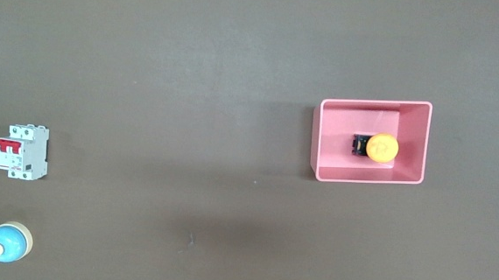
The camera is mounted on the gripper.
1. To remove the yellow button at [383, 146] from the shot by discarding one half, left or right, which half goes?
right
2. Where would the yellow button at [383, 146] land, bottom or top, once the image is given a quarter-turn clockwise?
bottom
